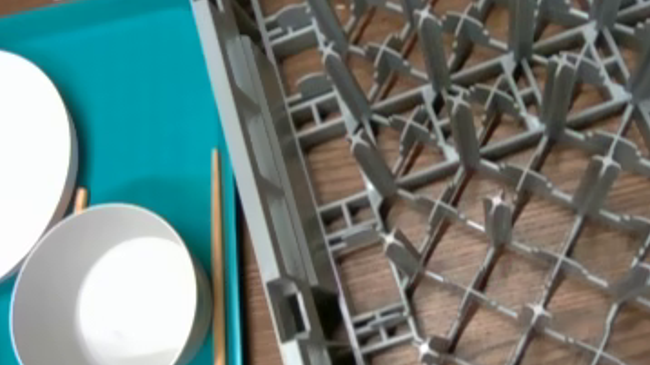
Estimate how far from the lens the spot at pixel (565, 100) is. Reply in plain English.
Its depth is about 305 mm.

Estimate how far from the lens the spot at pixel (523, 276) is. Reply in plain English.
Its depth is about 332 mm.

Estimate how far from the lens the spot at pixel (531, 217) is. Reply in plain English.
Its depth is about 341 mm.

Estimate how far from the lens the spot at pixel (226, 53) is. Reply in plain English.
Its depth is about 330 mm.

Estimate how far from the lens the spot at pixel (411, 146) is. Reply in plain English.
Its depth is about 370 mm.

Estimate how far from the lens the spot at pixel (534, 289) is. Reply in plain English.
Its depth is about 328 mm.

